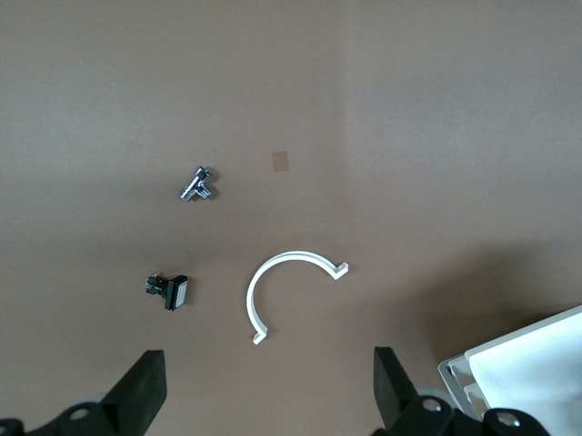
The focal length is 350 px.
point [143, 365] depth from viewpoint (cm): 13.2
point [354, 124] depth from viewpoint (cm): 52.1
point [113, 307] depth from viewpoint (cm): 59.4
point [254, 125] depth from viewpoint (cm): 52.6
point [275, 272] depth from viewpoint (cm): 57.0
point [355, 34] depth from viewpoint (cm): 49.7
